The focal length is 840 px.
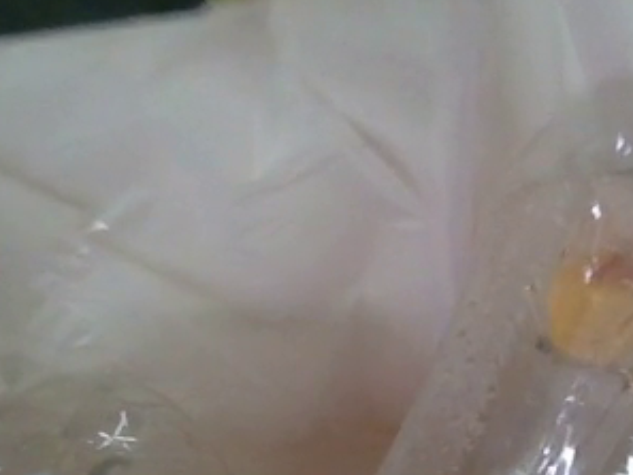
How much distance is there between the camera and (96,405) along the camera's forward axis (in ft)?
0.577

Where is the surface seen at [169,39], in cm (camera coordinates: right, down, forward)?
(-2.7, -3.7, 16.7)

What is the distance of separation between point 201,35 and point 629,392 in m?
0.103

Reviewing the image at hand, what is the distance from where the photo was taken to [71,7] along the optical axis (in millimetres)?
87

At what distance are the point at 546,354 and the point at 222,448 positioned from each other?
8.3 cm

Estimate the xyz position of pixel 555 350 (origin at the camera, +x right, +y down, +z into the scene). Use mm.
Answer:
(38, 18, 128)

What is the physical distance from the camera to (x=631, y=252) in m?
0.135

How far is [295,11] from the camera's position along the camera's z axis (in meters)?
0.165

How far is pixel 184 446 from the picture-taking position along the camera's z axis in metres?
0.176

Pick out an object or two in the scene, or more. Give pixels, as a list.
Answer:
- clear bottle (572, 465)

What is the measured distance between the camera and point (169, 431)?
177mm

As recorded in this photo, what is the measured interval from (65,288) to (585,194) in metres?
0.104

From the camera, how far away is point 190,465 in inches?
6.87

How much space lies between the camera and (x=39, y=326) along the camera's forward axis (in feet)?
0.581
